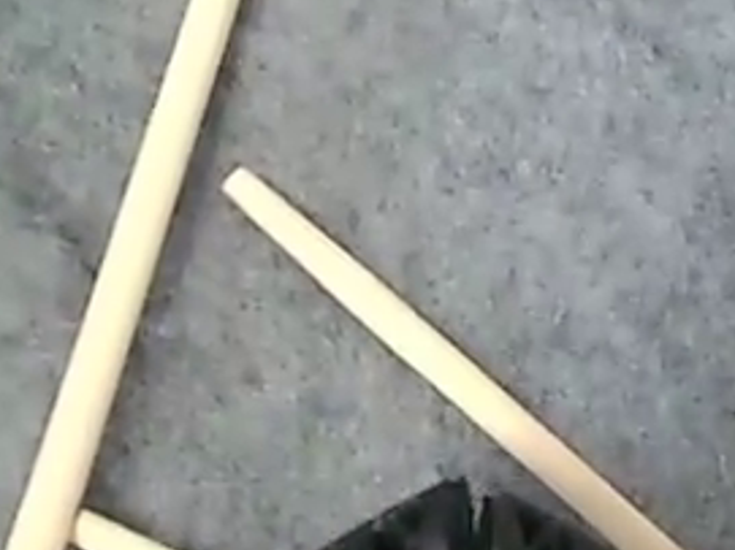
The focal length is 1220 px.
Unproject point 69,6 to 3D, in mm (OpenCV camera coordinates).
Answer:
(-36, -33, 163)

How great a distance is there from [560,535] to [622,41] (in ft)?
0.285

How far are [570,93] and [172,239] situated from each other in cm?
6.0

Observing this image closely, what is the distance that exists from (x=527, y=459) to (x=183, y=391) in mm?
44

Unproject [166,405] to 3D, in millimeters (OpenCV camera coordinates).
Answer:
(-24, 16, 153)

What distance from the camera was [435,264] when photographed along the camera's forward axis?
16.5 cm

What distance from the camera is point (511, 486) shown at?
15.9 centimetres

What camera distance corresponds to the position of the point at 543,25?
17.7 centimetres

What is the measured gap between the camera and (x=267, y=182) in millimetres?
163

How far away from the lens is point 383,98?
0.169m

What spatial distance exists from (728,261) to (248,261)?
0.226ft

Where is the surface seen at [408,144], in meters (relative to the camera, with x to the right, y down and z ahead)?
(0.006, -0.018, 0.168)

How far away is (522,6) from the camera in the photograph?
0.177 meters

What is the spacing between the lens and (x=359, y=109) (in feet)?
0.551

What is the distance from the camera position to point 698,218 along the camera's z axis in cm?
17.5

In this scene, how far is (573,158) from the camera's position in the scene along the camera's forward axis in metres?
0.173

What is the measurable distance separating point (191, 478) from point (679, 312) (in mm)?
71

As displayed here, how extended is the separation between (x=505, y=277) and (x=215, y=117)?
0.141ft
